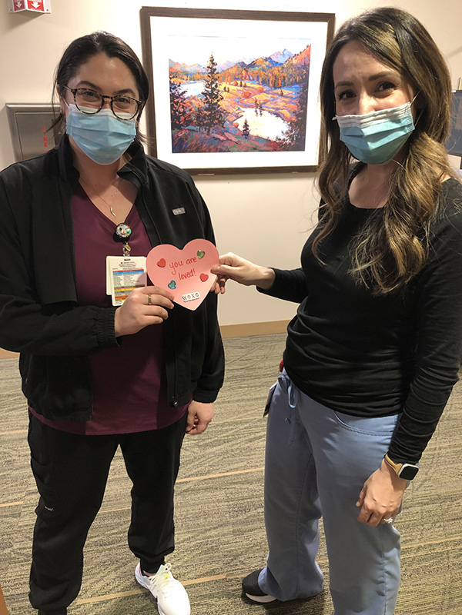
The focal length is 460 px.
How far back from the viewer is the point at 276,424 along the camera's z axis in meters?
1.33

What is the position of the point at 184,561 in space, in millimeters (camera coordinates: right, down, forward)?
(-178, 973, 1763)

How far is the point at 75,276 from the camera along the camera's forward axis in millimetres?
1084

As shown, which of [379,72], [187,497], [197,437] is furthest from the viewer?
[197,437]

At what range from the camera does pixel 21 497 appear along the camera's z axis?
204cm

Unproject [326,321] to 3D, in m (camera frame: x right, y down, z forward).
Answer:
(0.23, 0.03, 1.09)

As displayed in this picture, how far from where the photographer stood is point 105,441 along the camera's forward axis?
4.07 feet

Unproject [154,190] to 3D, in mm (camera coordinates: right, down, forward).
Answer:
(-197, -302, 1185)

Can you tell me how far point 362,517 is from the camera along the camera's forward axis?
1.03m

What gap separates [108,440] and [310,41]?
9.10 ft

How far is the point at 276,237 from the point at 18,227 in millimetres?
2468

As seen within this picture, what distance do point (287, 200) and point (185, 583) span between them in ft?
8.08

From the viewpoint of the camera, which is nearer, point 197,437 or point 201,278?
point 201,278

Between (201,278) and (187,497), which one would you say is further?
(187,497)

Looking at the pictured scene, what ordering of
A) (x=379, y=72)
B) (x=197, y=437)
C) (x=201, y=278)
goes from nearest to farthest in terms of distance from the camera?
(x=379, y=72), (x=201, y=278), (x=197, y=437)

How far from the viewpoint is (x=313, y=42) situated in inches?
115

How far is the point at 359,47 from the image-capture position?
3.19 ft

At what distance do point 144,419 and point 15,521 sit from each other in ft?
3.69

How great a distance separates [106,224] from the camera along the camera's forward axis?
111 cm

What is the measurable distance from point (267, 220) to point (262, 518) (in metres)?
2.03

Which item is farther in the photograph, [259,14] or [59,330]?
[259,14]

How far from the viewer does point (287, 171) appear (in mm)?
3205

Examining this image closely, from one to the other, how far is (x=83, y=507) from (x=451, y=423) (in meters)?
2.11
